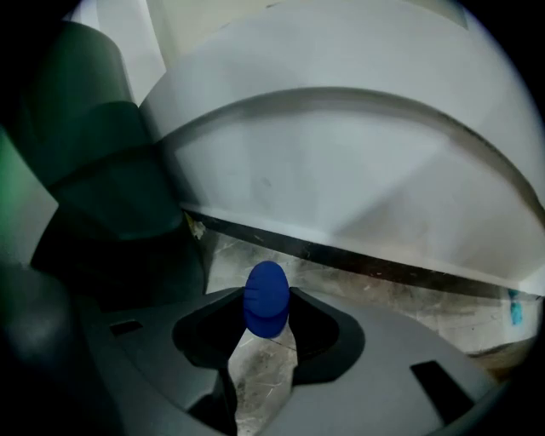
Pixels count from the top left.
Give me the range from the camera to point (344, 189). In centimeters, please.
14.7 centimeters

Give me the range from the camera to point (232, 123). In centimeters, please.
13.5 centimeters

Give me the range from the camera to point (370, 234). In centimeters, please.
17.7 centimeters

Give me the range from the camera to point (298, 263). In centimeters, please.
29.8 centimeters

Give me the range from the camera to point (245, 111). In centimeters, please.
11.9 centimeters

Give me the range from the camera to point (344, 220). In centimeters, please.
18.2 centimeters

